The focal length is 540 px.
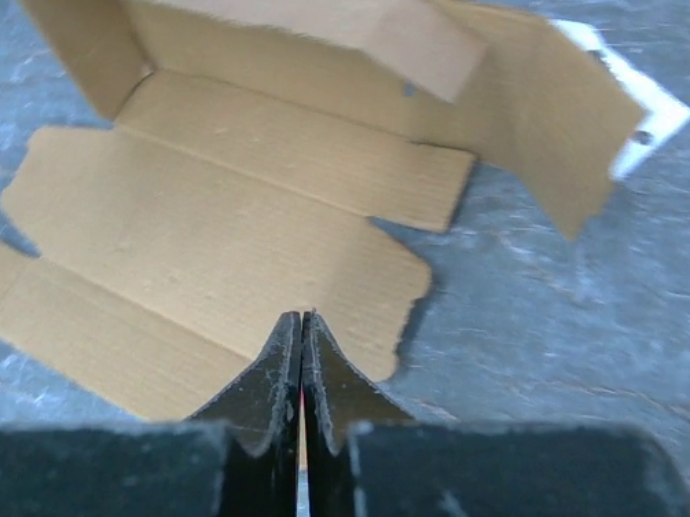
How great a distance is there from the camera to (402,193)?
27.9 cm

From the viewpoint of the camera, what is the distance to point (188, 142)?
0.312 m

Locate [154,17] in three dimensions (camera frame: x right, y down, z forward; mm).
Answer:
(-106, -134, 290)

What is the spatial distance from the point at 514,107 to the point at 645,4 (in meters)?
0.122

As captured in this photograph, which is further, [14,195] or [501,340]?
[14,195]

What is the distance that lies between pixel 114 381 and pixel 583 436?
0.279 m

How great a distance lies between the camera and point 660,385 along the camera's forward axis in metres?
0.235

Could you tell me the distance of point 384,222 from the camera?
278 mm

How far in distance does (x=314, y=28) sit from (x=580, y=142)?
10.9 centimetres

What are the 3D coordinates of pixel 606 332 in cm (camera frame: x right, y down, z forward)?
(11.5, 3.3, 24.4)

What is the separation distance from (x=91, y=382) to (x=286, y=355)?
0.209 m

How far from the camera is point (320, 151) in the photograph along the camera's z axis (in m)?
0.295

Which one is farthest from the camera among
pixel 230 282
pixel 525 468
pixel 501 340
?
pixel 230 282

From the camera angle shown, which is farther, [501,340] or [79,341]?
[79,341]

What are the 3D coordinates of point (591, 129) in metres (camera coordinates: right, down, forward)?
(0.089, -0.046, 0.200)

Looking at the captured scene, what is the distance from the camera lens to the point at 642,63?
0.280 m

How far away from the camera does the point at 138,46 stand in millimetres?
313

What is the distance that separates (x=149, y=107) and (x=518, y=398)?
10.42 inches

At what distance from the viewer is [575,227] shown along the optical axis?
244 millimetres

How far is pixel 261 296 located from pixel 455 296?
0.316ft

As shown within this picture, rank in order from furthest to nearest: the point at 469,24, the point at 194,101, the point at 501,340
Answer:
the point at 194,101
the point at 501,340
the point at 469,24

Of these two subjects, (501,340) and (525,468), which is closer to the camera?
(525,468)

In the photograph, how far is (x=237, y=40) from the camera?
0.285m
